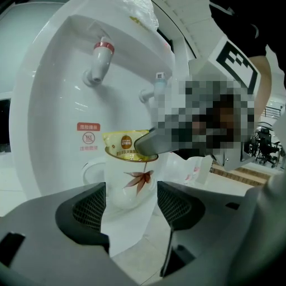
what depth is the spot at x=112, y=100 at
Approximately 0.280m

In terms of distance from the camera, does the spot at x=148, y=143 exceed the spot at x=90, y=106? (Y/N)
N

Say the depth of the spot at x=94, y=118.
Approximately 0.246m

